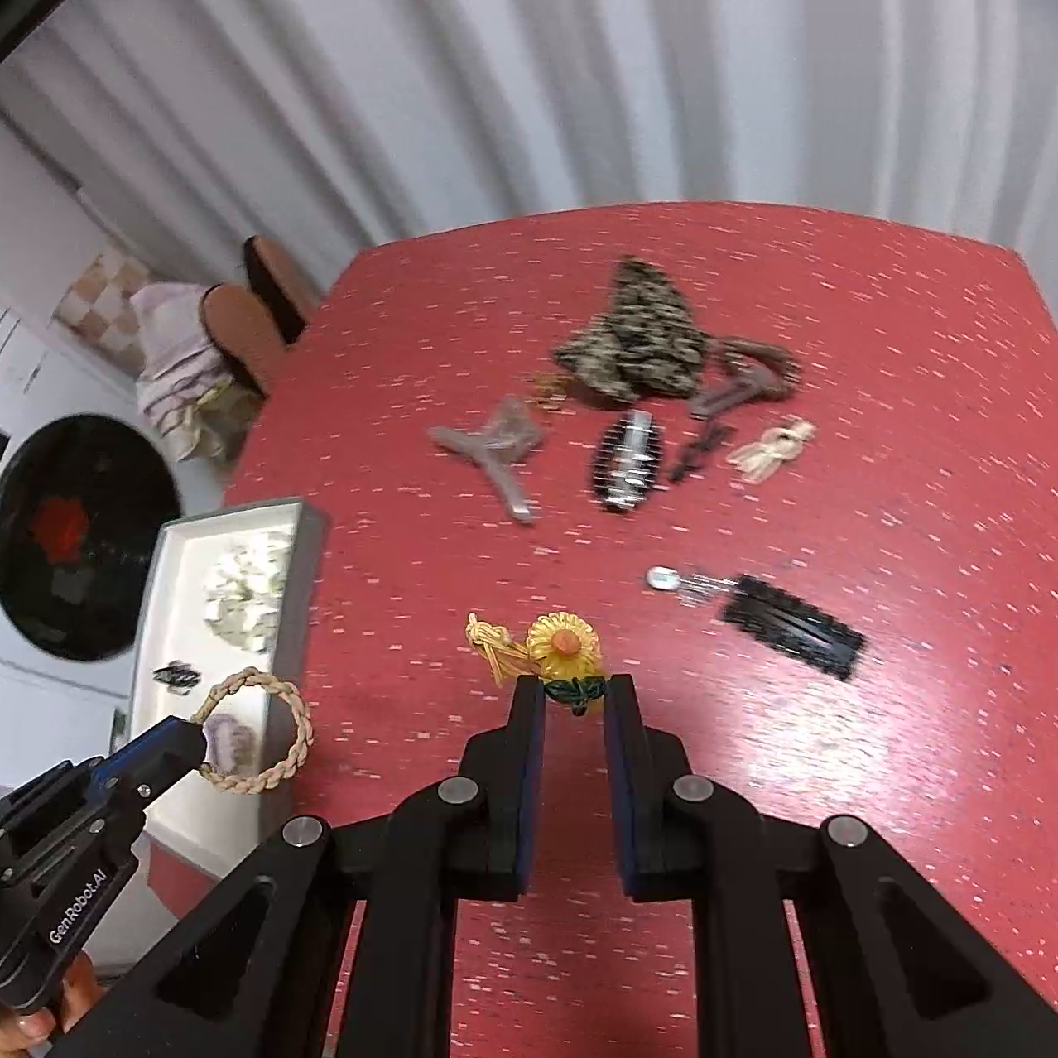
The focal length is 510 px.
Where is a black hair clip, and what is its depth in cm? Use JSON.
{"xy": [627, 461], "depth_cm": 28.6}
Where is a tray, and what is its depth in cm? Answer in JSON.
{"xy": [213, 827], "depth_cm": 29.4}
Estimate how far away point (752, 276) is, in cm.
33.3
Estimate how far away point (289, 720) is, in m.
0.301
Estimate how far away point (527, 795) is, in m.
0.077
